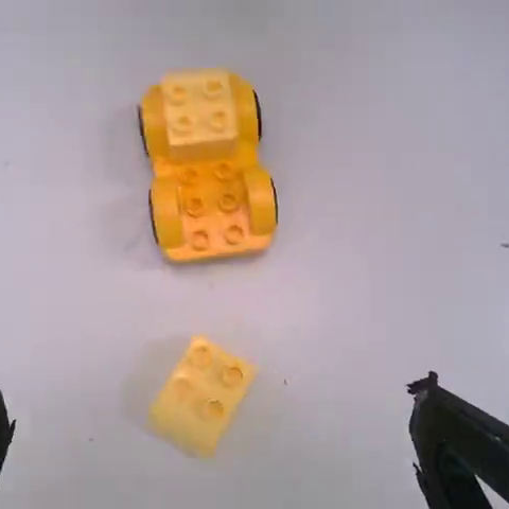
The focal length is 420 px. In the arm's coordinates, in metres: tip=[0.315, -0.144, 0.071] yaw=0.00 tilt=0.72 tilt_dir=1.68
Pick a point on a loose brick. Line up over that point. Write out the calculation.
Loose brick: at (202, 397)
Going straight down, the gripper lands at: (229, 389)
Offset right in the picture: about -0.012 m
Offset up in the picture: about -0.003 m
Picture right, in the arm's axes = (cos(yaw), sin(yaw)) = (cos(0.00), sin(0.00)) = (1.000, 0.000)
Picture up, in the arm's axes = (-sin(yaw), cos(yaw)) = (0.000, 1.000)
Move = offset right * picture right + offset up * picture up = -0.012 * (1.000, 0.000) + (-0.003) * (0.000, 1.000) = (-0.012, -0.003) m
New position = tip + move = (0.315, -0.144) + (-0.012, -0.003) = (0.303, -0.147) m
Length of the move = sqrt((-0.012)^2 + (-0.003)^2) = 0.012 m
Lined up before the move (within 0.02 m)? 0.012 < 0.02, so yes
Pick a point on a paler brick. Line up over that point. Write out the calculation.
Paler brick: at (199, 111)
Going straight down, the gripper lands at: (229, 389)
Offset right in the picture: about -0.010 m
Offset up in the picture: about 0.124 m
Picture right, in the arm's axes = (cos(yaw), sin(yaw)) = (cos(0.00), sin(0.00)) = (1.000, 0.000)
Picture up, in the arm's axes = (-sin(yaw), cos(yaw)) = (0.000, 1.000)
Move = offset right * picture right + offset up * picture up = -0.010 * (1.000, 0.000) + 0.124 * (0.000, 1.000) = (-0.010, 0.124) m
New position = tip + move = (0.315, -0.144) + (-0.010, 0.124) = (0.305, -0.020) m
Length of the move = sqrt((-0.010)^2 + 0.124^2) = 0.124 m
Lined up before the move (within 0.02 m)? 0.124 >= 0.02, so no
